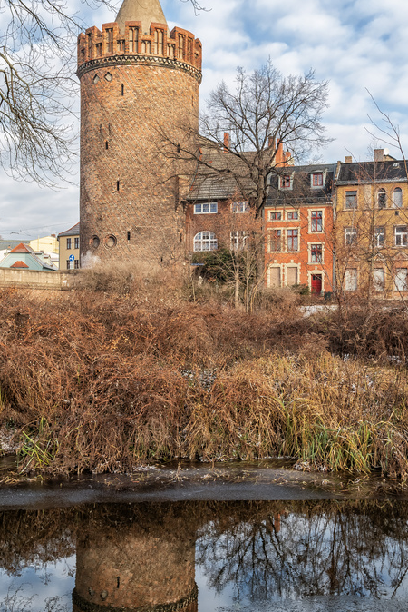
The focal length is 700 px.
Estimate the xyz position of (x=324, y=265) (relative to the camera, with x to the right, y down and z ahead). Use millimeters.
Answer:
(7583, -2553, 43524)

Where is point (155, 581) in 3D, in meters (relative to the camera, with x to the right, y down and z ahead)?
(-0.36, 2.04, 5.23)

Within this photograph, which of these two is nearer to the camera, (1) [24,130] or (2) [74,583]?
(2) [74,583]

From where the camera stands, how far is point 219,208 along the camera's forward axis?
139 ft

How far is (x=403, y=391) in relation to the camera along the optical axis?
9399 millimetres

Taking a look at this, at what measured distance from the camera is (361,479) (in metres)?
8.17

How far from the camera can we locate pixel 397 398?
937 centimetres

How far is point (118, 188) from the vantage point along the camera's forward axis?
38143 mm

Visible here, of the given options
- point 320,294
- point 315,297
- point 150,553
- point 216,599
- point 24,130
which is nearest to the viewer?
point 216,599

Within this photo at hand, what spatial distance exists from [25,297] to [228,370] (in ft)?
15.1

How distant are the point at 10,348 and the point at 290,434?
406 centimetres

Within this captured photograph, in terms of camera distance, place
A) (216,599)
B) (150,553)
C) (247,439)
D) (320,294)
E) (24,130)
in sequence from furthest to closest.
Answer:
(320,294) → (24,130) → (247,439) → (150,553) → (216,599)

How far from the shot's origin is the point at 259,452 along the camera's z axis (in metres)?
9.16

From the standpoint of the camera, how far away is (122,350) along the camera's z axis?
10.9 meters

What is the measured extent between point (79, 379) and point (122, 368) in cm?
61

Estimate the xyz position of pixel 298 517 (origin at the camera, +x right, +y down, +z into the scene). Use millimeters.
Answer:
(931, 2064, 6822)

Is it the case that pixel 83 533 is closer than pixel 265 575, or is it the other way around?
pixel 265 575

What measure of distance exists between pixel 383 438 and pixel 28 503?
4.26 meters

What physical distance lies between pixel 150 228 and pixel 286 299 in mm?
14381

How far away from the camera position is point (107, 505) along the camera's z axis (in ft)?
23.6

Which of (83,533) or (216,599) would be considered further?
(83,533)

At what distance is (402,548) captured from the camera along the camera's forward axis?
592cm

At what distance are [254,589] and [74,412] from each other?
4.24 m
